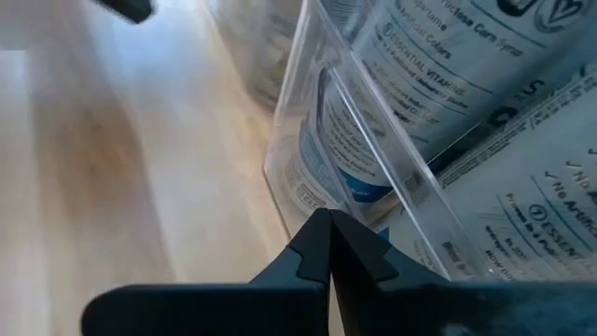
depth diff point column 229, row 91 - point column 271, row 172: 3.0 cm
depth diff point column 239, row 69 - point column 75, row 306: 10.1 cm
depth diff point column 105, row 111 - point column 324, row 252: 8.9 cm
point column 223, row 122 z-depth: 18.5 cm
